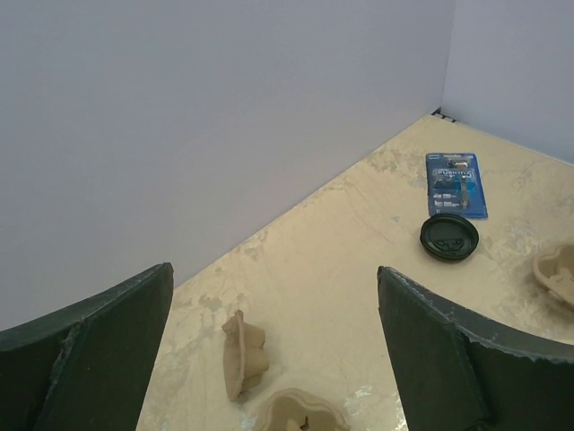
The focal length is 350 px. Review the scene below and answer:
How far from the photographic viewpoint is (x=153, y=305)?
12.7 cm

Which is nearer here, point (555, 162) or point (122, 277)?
point (122, 277)

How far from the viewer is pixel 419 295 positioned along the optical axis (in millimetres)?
109

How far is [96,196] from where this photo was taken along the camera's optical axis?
48.4 cm

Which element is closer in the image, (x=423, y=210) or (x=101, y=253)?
(x=101, y=253)

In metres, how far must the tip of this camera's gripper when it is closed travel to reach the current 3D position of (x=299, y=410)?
0.362

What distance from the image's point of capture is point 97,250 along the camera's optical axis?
0.524 m

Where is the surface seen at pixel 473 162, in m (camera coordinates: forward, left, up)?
(0.738, -0.384, 0.118)

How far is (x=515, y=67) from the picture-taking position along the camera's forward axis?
734 mm

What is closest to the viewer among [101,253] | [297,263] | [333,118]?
[101,253]

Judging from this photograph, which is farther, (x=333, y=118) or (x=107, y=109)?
(x=333, y=118)

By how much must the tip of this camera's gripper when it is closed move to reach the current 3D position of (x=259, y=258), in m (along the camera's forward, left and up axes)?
(0.522, 0.055, -0.052)

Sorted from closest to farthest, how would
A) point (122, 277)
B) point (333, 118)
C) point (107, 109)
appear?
point (107, 109) → point (122, 277) → point (333, 118)

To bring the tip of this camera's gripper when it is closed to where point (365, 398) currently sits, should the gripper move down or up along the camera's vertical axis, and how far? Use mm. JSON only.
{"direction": "down", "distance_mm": 219}

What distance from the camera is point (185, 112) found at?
505 mm

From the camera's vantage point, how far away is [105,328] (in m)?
0.094

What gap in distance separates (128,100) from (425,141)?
2.126ft

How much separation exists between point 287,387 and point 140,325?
17.21 inches

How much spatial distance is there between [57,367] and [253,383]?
464 mm

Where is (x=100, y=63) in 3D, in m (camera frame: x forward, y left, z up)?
(0.412, 0.229, 0.184)

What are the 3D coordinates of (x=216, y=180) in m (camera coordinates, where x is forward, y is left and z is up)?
(0.597, 0.130, 0.065)

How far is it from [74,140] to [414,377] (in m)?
0.476

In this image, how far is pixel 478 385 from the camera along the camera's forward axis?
0.071 meters

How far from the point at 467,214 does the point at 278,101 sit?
1.330ft

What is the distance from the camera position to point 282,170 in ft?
2.232

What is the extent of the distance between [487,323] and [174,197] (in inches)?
21.02

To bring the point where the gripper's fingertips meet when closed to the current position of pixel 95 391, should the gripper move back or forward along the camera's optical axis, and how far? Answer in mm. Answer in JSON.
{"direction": "back", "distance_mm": 59}
